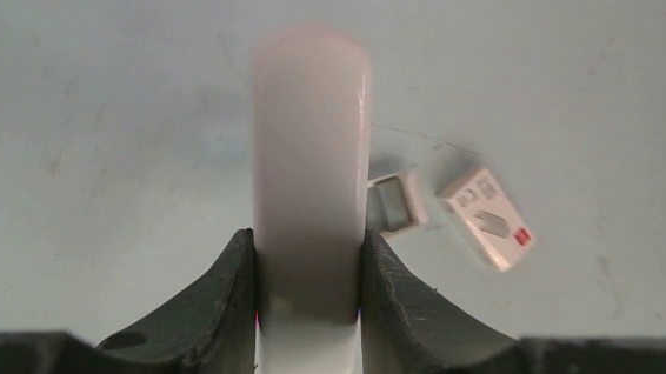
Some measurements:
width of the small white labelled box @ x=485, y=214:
3.3 centimeters
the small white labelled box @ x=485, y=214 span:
5.8 centimeters
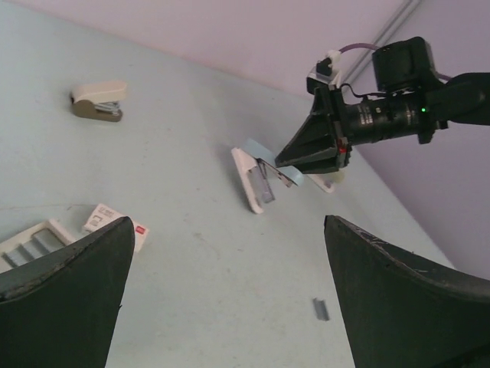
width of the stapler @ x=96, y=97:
5.5 centimeters
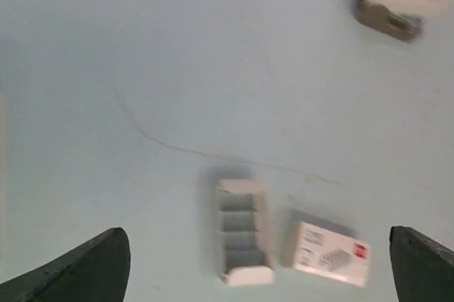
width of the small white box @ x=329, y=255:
2.9 centimeters
